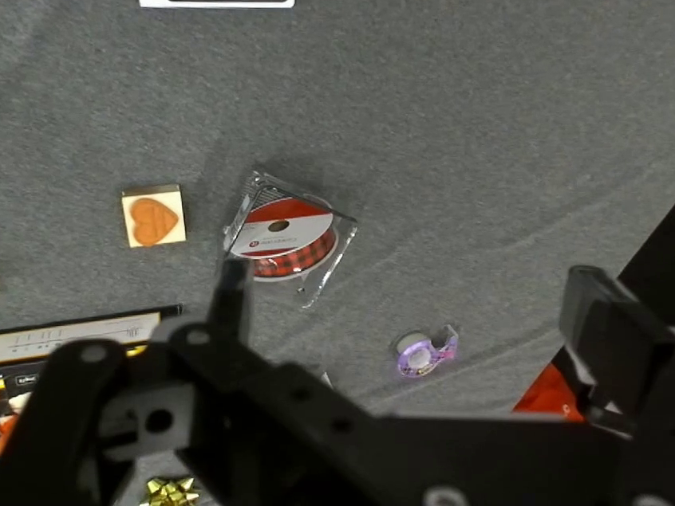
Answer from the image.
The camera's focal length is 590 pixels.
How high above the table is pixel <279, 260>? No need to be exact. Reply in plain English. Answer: It's 99 mm up.
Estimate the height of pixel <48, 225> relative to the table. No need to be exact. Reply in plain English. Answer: It's 0 mm up.
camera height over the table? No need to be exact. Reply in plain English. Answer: It's 509 mm up.
